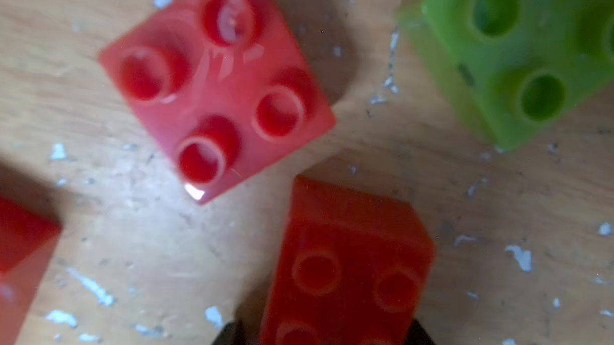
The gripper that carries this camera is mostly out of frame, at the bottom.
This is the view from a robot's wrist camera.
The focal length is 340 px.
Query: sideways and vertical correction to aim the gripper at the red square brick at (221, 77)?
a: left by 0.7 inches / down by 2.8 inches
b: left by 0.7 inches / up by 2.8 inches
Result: b: left by 0.7 inches / up by 2.8 inches
